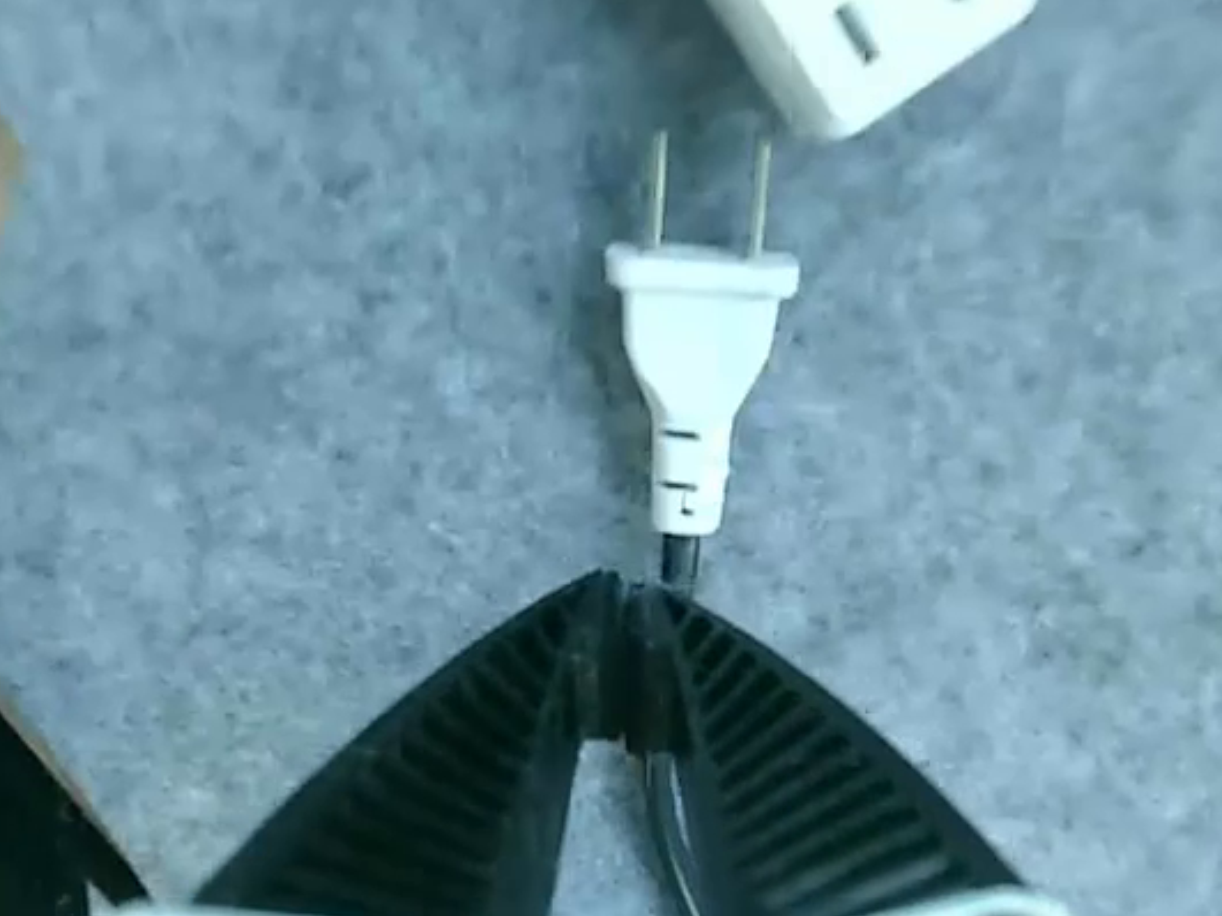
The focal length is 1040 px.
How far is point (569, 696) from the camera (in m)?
0.112
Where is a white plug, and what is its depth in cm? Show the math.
Position in the image: (698, 302)
Edge pixels: (627, 346), (776, 318)
Apparent size = sqrt((776 - 627)^2 + (346 - 318)^2) = 152 px
Actual size: about 1.9 cm
Depth = focal length * actual size / apparent size = 1040 * 1.9 / 152 = 13.0 cm
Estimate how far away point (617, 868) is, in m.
0.161
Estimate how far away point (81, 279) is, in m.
0.136
